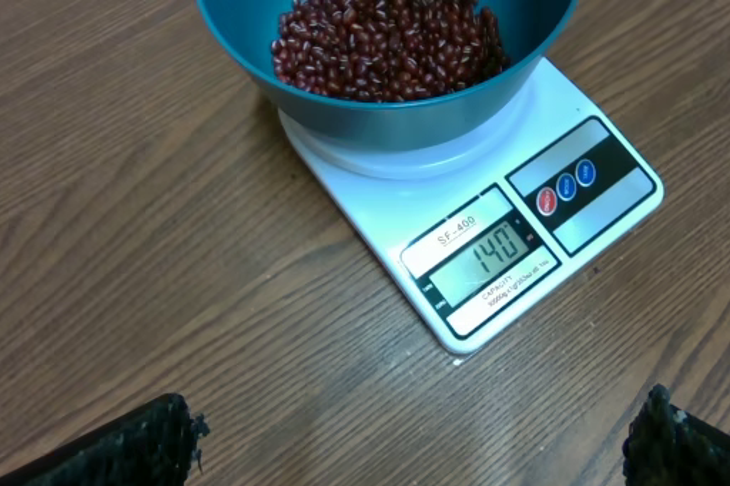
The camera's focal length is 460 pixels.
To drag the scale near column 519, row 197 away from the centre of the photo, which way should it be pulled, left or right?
right
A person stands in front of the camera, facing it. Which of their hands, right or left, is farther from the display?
right
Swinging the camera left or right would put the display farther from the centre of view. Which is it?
left
